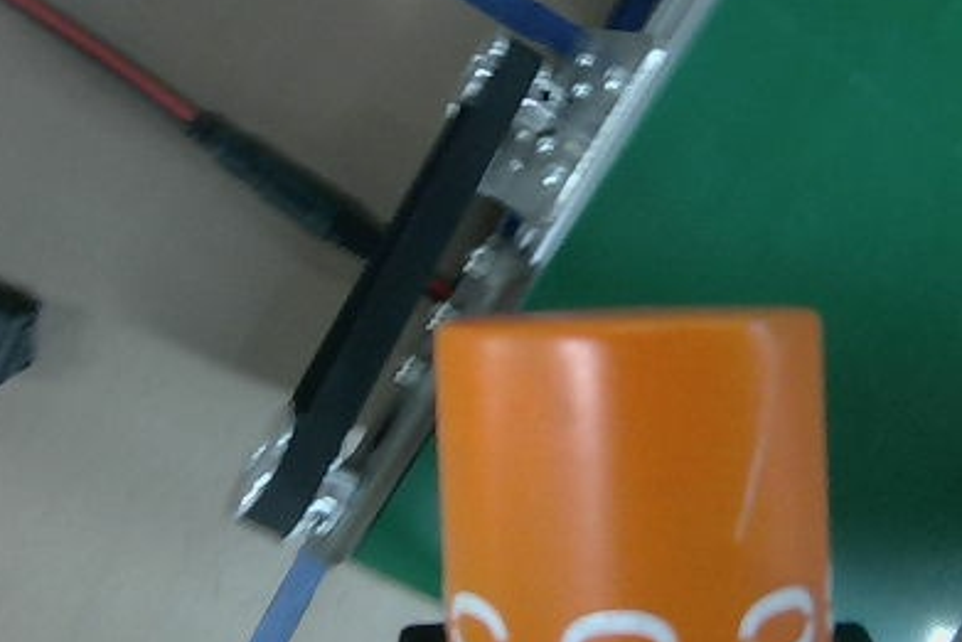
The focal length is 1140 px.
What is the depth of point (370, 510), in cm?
25.1
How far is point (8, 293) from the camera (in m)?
0.289
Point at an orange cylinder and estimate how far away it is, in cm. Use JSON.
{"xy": [631, 571], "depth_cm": 12.0}
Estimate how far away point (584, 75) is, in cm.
27.2
